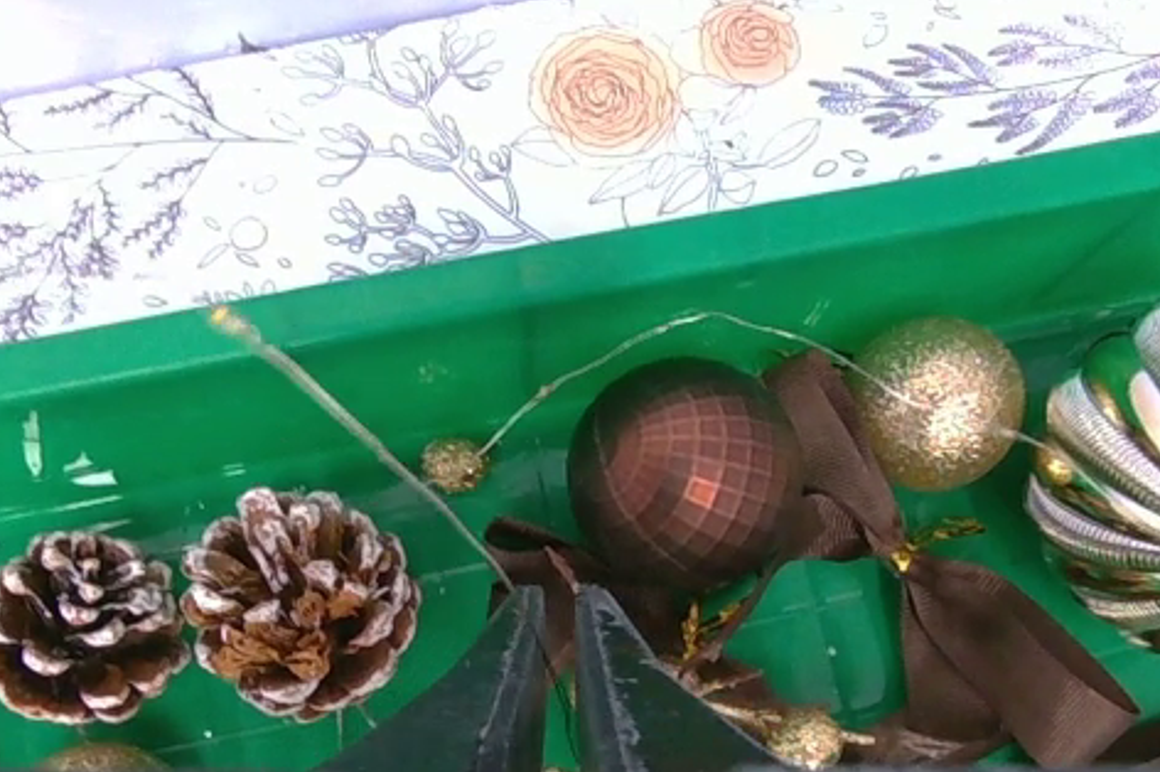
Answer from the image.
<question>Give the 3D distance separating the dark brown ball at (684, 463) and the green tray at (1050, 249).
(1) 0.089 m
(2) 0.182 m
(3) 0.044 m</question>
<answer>1</answer>
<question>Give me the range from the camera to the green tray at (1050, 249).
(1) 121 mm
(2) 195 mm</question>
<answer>2</answer>
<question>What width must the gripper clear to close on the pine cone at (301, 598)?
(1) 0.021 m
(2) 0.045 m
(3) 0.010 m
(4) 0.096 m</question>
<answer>2</answer>
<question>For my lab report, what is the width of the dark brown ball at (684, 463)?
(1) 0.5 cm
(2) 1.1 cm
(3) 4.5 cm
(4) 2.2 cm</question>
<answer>3</answer>
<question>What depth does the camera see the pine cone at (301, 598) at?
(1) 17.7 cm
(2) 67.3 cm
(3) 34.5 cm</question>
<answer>1</answer>
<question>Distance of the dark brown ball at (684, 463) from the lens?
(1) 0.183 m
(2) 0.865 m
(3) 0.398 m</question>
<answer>1</answer>
